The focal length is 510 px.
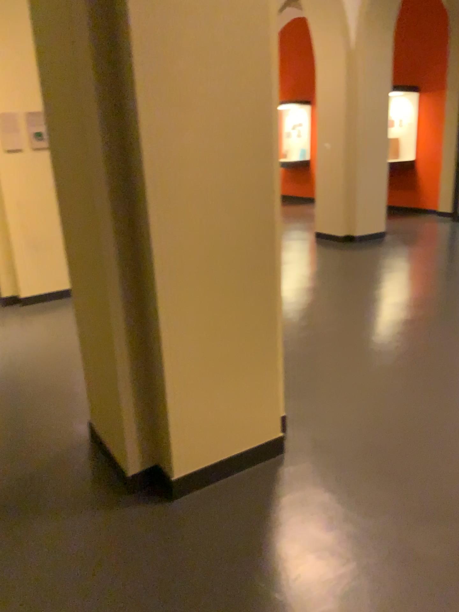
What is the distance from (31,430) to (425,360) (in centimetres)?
238

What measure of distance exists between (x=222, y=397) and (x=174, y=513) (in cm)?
49

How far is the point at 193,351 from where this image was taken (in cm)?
200

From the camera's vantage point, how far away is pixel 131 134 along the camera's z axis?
1.73 meters

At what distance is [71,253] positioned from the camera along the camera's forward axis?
196 centimetres

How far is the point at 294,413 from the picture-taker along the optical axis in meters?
2.72

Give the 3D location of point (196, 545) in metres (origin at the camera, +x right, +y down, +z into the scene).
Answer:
(-0.12, 0.89, 1.86)

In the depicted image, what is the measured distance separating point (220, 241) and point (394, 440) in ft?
4.26

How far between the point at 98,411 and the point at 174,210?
1006mm

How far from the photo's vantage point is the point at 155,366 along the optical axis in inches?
76.1

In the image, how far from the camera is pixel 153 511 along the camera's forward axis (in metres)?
2.03

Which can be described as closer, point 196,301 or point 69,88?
point 69,88

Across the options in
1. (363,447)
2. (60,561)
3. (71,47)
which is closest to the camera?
(71,47)

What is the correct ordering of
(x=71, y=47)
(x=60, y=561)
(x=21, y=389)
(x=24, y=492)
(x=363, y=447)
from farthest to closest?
1. (x=21, y=389)
2. (x=363, y=447)
3. (x=24, y=492)
4. (x=60, y=561)
5. (x=71, y=47)

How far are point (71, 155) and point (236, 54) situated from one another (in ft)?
2.24

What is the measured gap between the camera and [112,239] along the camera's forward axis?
6.09 ft

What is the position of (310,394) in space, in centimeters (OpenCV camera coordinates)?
(47, 54, 292)

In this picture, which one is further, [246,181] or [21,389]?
[21,389]

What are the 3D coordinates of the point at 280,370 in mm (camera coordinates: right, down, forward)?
(228, 317, 2285)

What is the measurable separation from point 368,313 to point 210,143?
8.81 feet

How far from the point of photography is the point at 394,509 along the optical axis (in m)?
1.98

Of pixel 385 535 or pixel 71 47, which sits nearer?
pixel 71 47

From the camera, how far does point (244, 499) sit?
6.81ft
